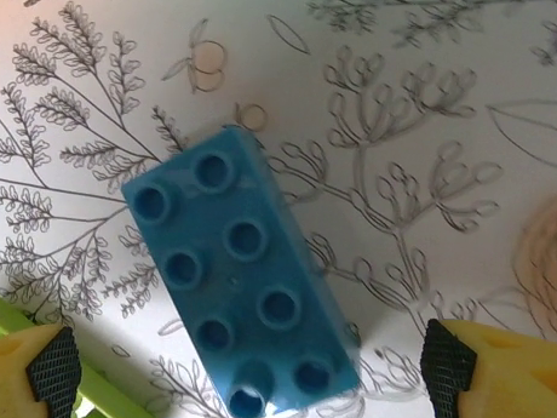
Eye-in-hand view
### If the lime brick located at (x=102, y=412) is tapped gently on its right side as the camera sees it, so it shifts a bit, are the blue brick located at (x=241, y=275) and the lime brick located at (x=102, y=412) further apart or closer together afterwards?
further apart

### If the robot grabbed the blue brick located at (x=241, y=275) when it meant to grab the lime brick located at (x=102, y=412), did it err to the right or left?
right

